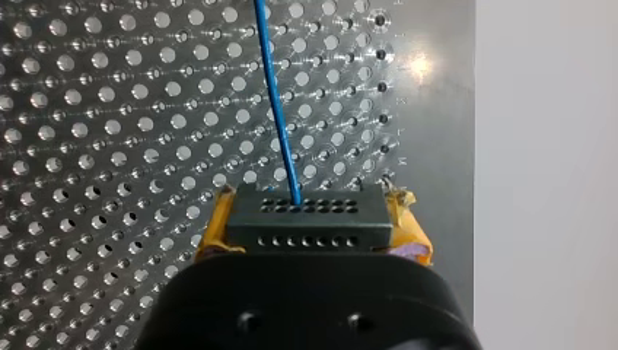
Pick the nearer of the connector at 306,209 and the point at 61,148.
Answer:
The connector at 306,209 is nearer.
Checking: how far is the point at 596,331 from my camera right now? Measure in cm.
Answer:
Depth: 39.8 cm.
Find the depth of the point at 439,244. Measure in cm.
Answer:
It's about 33.9 cm away.
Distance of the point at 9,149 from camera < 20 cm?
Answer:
No
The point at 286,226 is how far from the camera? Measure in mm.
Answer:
114 mm.
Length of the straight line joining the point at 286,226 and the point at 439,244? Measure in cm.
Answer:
Around 25.1 cm, point to point.
